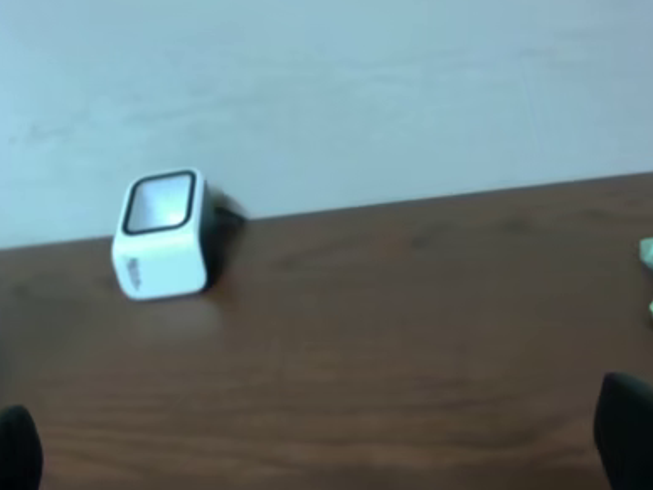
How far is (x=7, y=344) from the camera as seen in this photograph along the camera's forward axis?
506 millimetres

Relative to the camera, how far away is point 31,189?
0.649 m

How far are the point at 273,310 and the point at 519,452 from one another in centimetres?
23.6

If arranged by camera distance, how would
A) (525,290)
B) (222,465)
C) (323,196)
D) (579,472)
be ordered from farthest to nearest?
(323,196) > (525,290) > (222,465) > (579,472)

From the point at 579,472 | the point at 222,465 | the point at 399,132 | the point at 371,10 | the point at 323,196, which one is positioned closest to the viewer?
the point at 579,472

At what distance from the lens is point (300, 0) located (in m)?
0.524

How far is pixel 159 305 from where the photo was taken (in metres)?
0.522

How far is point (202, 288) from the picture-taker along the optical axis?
1.720ft

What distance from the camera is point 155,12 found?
537 mm

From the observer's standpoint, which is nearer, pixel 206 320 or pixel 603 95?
pixel 206 320

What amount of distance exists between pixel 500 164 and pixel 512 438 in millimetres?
341

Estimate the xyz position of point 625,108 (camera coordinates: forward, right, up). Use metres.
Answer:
(0.567, 0.304, 0.139)

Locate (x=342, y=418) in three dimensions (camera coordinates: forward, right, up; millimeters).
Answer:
(370, 10, -117)

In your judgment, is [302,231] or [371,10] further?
[302,231]

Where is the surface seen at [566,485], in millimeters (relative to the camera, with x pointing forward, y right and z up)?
(307, 132, -132)

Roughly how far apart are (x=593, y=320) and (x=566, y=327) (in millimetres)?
21

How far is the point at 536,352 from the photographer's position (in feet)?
1.303

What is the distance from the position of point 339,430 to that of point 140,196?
326 mm

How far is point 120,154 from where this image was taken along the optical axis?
2.020ft

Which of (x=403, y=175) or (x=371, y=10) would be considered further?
(x=403, y=175)

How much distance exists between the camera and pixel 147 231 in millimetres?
513

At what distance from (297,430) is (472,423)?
114 millimetres

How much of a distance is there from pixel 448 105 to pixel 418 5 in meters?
0.103
